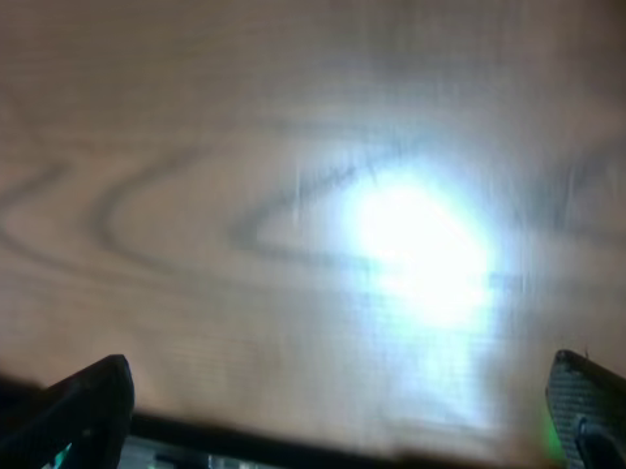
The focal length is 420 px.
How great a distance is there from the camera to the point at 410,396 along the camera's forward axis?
8.93 inches

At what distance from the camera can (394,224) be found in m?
0.183

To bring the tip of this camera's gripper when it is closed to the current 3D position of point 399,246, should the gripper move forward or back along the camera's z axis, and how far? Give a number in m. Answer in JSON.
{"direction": "forward", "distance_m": 0.092}

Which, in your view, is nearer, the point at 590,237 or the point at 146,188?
the point at 590,237

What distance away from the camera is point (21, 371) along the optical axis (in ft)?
1.225

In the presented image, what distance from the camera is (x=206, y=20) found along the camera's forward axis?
0.171 m

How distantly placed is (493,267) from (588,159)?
56 millimetres

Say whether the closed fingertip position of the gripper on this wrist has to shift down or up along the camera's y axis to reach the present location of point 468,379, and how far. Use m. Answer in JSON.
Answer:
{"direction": "down", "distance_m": 0.038}

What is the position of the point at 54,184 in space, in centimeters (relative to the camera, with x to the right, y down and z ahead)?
(-14.7, -2.9, 24.7)

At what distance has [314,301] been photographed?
21.9 centimetres

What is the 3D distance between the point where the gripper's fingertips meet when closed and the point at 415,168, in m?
0.102

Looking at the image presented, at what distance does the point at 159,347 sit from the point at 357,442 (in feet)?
0.466

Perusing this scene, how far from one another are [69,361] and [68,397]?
0.304m

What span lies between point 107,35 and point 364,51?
0.384 ft

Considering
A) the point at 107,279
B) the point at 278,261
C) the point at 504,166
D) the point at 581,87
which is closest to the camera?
the point at 581,87

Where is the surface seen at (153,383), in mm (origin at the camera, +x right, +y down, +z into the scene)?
(-114, 107, 309)

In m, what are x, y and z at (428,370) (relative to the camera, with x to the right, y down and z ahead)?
(0.059, 0.070, 0.214)

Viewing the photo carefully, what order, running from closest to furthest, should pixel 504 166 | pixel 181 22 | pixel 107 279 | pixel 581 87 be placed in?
1. pixel 581 87
2. pixel 504 166
3. pixel 181 22
4. pixel 107 279

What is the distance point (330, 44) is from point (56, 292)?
25.4 cm

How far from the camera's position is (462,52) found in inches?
5.62

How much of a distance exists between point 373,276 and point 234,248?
0.243ft

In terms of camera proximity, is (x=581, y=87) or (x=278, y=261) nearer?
(x=581, y=87)

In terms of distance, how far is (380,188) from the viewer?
17.7 cm

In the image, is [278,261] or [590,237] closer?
[590,237]

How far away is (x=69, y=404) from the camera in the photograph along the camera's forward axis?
0.077 metres

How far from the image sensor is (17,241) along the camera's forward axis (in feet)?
0.935

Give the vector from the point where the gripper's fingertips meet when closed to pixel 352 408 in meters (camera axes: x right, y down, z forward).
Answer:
(0.018, 0.068, 0.152)
